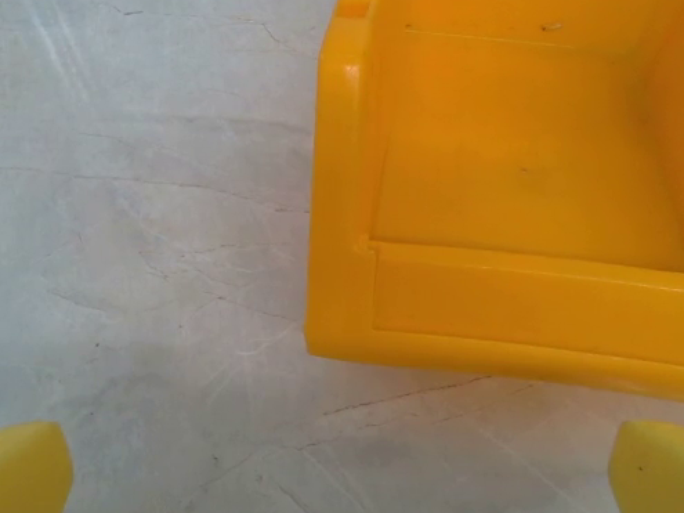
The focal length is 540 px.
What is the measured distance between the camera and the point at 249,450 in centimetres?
13.9

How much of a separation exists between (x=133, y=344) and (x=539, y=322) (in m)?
0.110

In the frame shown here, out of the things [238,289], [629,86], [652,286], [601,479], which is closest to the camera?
[652,286]

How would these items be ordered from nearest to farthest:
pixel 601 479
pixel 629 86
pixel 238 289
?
1. pixel 601 479
2. pixel 238 289
3. pixel 629 86

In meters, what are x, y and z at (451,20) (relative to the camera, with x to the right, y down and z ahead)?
(0.047, -0.102, 0.233)

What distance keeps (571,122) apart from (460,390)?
0.118m

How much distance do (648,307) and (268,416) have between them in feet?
0.311

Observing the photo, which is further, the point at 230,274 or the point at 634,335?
the point at 230,274

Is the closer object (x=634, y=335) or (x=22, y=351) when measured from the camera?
(x=634, y=335)

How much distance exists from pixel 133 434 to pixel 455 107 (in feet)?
0.527

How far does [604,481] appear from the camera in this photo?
13.6cm

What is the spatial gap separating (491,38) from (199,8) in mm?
138

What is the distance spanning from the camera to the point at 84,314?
16.1 cm

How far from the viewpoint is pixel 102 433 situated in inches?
5.56

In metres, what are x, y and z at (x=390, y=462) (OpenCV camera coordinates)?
(0.012, 0.052, 0.138)

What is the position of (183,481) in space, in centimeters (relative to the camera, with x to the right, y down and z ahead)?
(-4.0, 5.6, 13.5)

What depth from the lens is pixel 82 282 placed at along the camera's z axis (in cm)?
16.8

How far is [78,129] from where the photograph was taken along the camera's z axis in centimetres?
20.8

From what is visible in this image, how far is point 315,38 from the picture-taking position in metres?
0.243

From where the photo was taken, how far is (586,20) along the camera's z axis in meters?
0.222

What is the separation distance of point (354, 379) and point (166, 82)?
0.495ft

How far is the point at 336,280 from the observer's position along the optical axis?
4.72 inches
